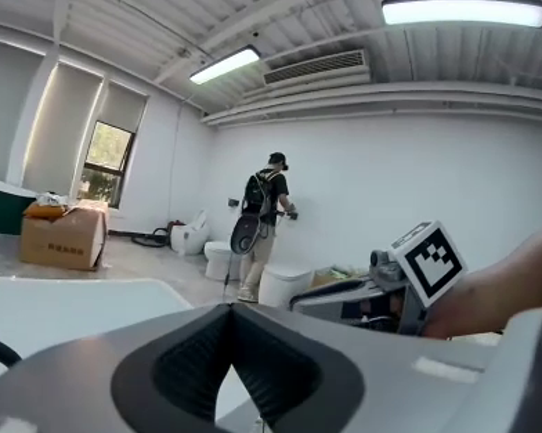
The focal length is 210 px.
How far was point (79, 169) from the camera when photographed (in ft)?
7.76

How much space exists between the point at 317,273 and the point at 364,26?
2.35 metres

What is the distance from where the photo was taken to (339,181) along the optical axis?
272.9cm

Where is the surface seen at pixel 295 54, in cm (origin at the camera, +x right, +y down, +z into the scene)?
(35.6, -192.4, 212.9)

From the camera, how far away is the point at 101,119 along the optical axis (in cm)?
253.0

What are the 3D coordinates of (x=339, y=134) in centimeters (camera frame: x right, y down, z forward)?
(97.9, -112.3, 279.2)

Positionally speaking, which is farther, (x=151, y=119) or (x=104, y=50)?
(x=151, y=119)

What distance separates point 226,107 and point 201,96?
21.04 inches

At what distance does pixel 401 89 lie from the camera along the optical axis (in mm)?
1930

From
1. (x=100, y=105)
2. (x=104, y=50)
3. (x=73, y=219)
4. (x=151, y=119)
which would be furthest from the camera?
(x=151, y=119)

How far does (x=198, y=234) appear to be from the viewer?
343.5cm

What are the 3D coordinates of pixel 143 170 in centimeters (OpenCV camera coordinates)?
(-226.9, -81.5, 323.2)

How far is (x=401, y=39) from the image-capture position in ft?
5.09

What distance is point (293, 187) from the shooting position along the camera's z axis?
3.07m

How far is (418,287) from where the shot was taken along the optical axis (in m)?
0.18

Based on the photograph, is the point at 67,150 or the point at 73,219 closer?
the point at 73,219

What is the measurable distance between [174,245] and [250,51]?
3.07 meters

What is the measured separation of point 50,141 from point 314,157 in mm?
4012

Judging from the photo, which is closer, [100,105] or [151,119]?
[100,105]

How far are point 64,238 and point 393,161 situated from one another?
3678 mm

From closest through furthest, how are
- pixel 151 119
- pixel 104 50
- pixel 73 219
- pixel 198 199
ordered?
pixel 73 219 → pixel 104 50 → pixel 151 119 → pixel 198 199

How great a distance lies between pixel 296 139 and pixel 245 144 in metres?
1.04

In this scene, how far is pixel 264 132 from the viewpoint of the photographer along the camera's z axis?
3488 millimetres
